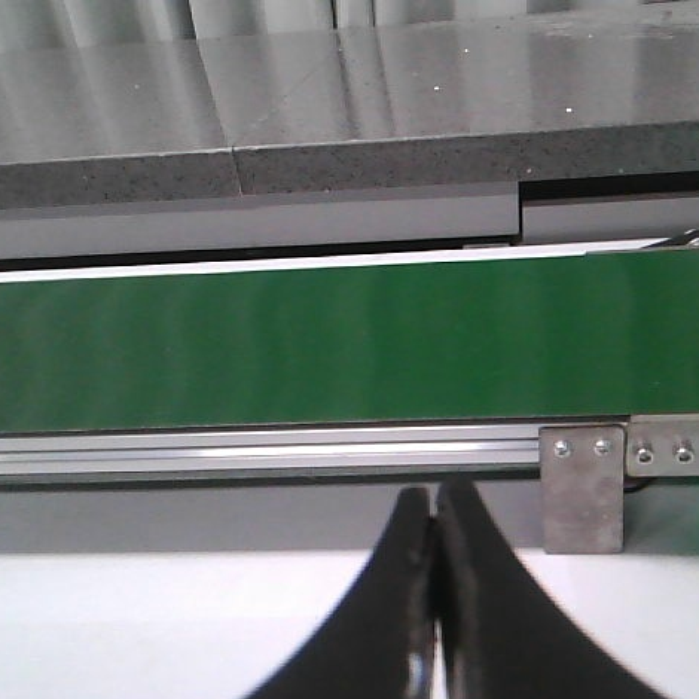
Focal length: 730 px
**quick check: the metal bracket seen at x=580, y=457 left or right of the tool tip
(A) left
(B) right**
(B)

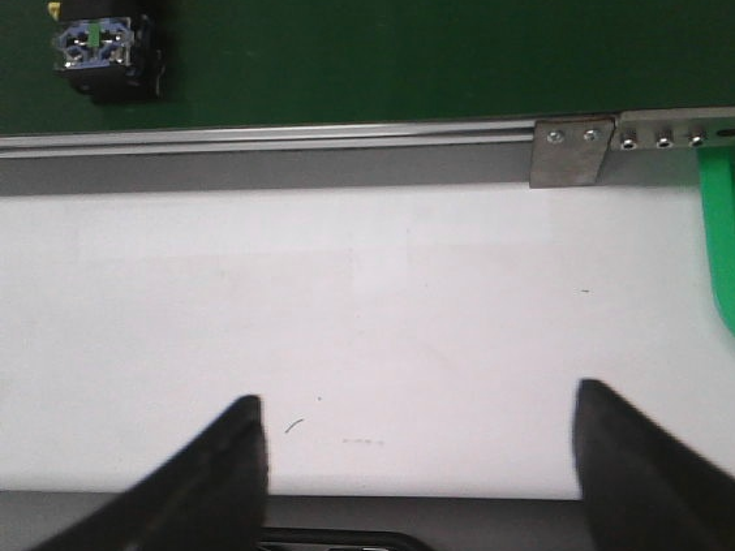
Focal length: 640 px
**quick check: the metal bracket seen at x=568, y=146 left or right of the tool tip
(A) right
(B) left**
(A)

